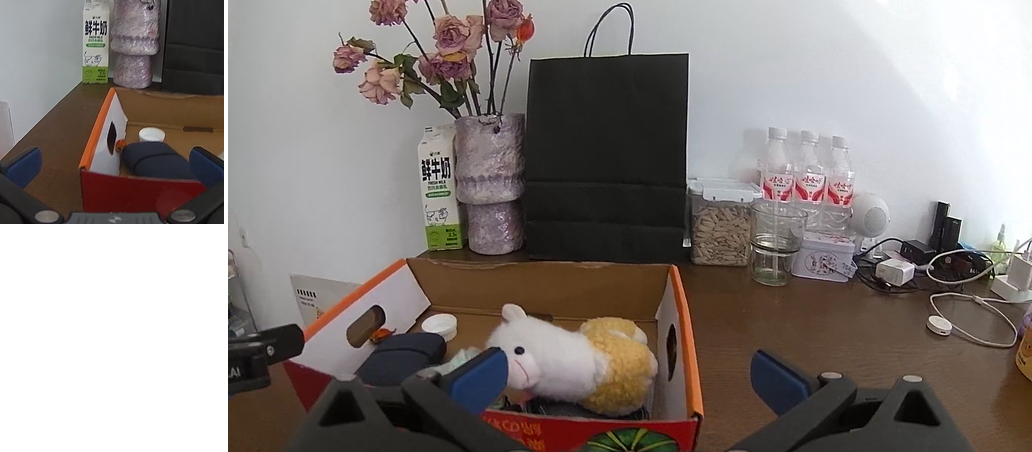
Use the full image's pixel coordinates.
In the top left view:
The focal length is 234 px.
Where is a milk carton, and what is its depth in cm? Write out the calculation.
Position in the image: (96, 45)
Edge pixels: (83, 41), (108, 41)
Span in pixels = 108 - 83 = 25 px
Real span ≈ 7.0 cm
Distance = focal length · real span / span in pixels = 234 · 7.0 / 25 = 65.5 cm
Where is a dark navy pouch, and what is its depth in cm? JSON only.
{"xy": [155, 160], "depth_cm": 26.2}
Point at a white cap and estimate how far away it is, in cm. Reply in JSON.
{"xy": [150, 135], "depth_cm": 36.6}
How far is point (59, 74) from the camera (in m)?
0.782
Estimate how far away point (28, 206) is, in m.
0.063
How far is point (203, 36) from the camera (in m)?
0.549
